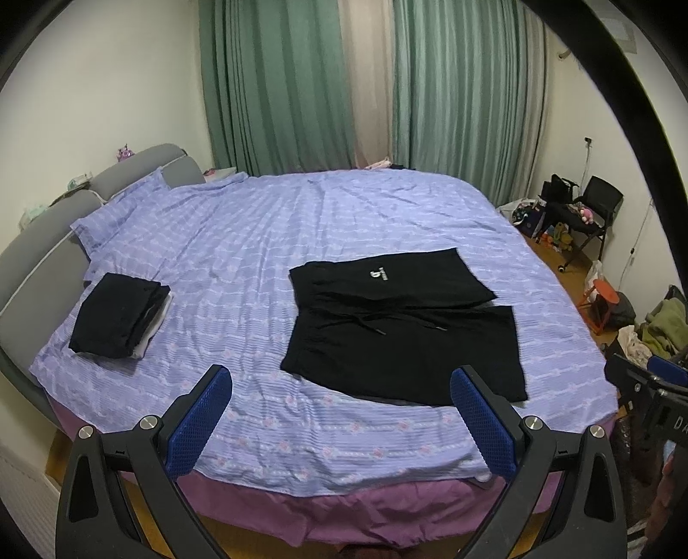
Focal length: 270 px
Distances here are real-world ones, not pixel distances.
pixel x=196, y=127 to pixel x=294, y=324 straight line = 259.8 centimeters
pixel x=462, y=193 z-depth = 133.8 centimeters
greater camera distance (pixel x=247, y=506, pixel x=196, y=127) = pixel x=196, y=127
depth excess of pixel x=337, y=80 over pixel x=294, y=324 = 115.1 centimeters
